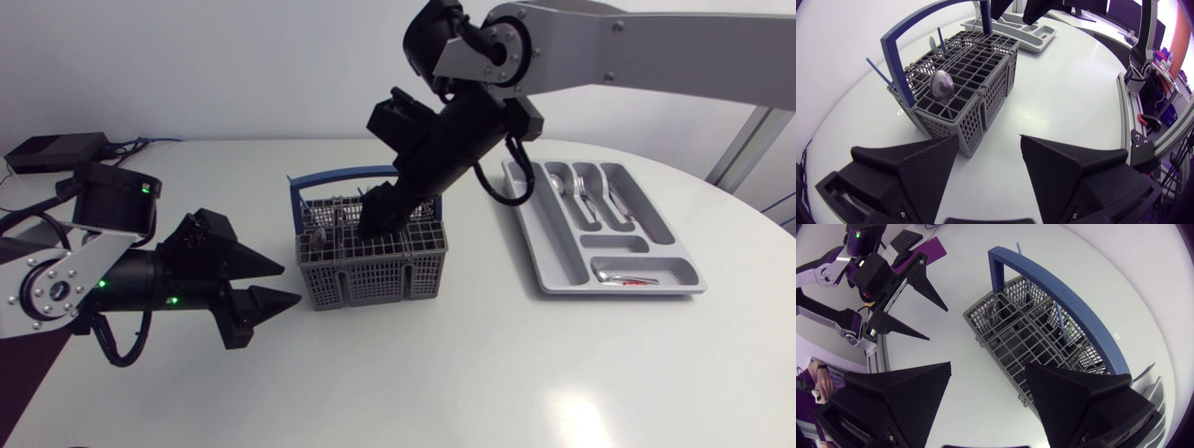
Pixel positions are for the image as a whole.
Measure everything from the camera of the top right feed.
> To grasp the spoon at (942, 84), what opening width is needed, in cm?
2.6 cm
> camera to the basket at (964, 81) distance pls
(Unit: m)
0.181 m
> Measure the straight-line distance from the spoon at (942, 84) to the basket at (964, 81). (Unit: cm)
3.8 cm
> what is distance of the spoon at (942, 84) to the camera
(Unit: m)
0.149 m
